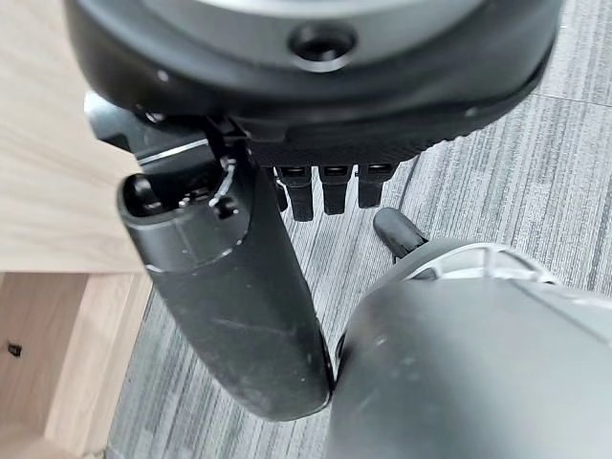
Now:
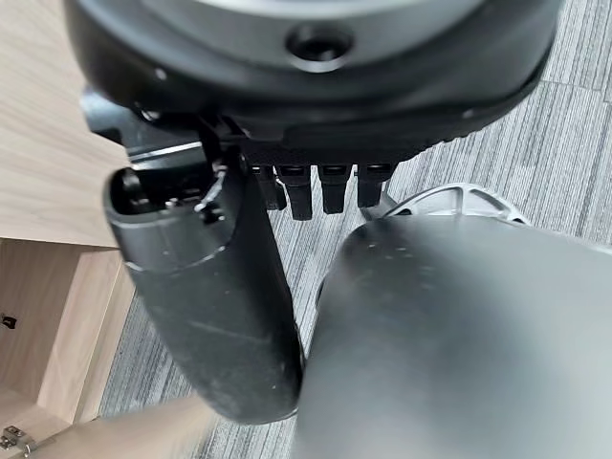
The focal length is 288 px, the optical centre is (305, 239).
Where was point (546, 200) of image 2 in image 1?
[564, 217]
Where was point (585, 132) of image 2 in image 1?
[600, 148]
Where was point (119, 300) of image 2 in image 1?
[127, 326]
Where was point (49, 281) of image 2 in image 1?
[56, 308]
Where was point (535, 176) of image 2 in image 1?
[552, 193]
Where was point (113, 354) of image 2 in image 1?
[121, 382]
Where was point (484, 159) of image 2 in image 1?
[498, 176]
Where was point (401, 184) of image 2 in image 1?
[414, 201]
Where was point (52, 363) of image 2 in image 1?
[59, 393]
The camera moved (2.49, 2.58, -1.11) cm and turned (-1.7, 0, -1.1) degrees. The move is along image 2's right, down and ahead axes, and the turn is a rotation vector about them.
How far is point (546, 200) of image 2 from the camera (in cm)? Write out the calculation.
Match in image 1: (564, 217)
Lens distortion: small
With the camera's turn undone = (564, 217) rotated by (1.7, 0, 1.1) degrees = (565, 213)
Disparity in x = 565 - 546 = 19 px
Pixels from centre = 565 - 305 = 260 px
Depth = (focal length · move right - pixels from centre · move ahead) / disparity = (288 · 2.49 - 260 · (-1.11)) / 19 = (717.12 - (-288.6)) / 19 = 1005.72 / 19 = 52.9 cm
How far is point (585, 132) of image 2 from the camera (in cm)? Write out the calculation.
Match in image 1: (600, 148)
Lens distortion: small
With the camera's turn undone = (600, 148) rotated by (1.7, 0, 1.1) degrees = (605, 144)
Disparity in x = 605 - 585 = 20 px
Pixels from centre = 605 - 305 = 300 px
Depth = (focal length · move right - pixels from centre · move ahead) / disparity = (288 · 2.49 - 300 · (-1.11)) / 20 = (717.12 - (-333)) / 20 = 1050.12 / 20 = 52.5 cm
